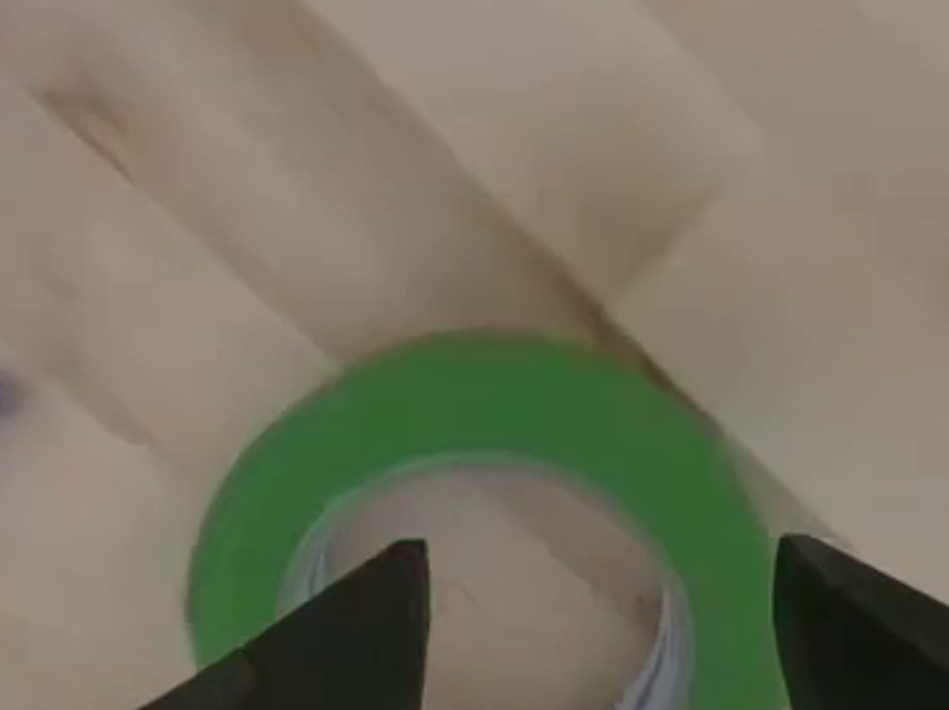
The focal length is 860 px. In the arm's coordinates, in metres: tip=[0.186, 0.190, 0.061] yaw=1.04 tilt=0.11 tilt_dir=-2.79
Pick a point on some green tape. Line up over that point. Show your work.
Green tape: at (457, 398)
Going straight down, the gripper lands at: (610, 446)
Error right in the image ≈ -0.029 m
Error up in the image ≈ 0.007 m
Image right, in the arm's axes = (cos(yaw), sin(yaw)) = (cos(1.04), sin(1.04)) = (0.506, 0.862)
Image up, in the arm's axes = (-sin(yaw), cos(yaw)) = (-0.862, 0.506)
Move = error right * image right + error up * image up = -0.029 * (0.506, 0.862) + 0.007 * (-0.862, 0.506) = (-0.021, -0.021) m
New position = tip + move = (0.186, 0.190) + (-0.021, -0.021) = (0.165, 0.169) m
Distance to move = sqrt((-0.021)^2 + (-0.021)^2) = 0.030 m
Already lined up (within 0.02 m)? 0.030 >= 0.02, so no
